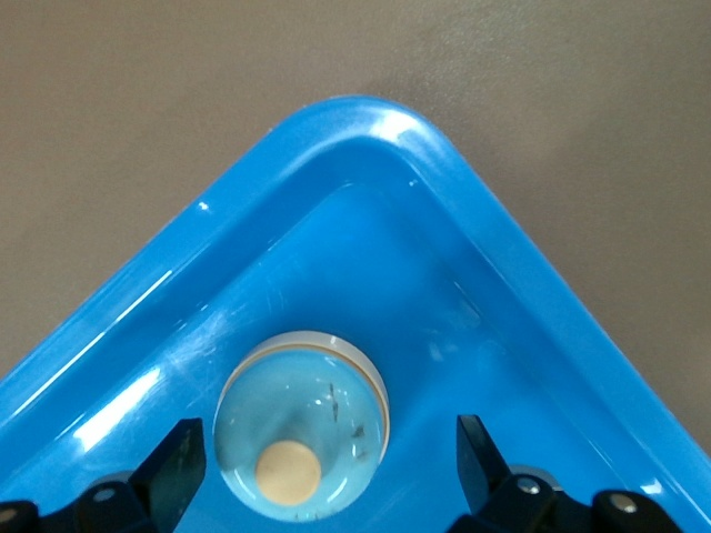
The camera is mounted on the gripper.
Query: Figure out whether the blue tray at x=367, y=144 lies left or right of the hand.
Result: Right, judging by the image.
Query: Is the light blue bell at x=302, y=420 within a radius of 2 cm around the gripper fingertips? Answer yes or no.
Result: No.
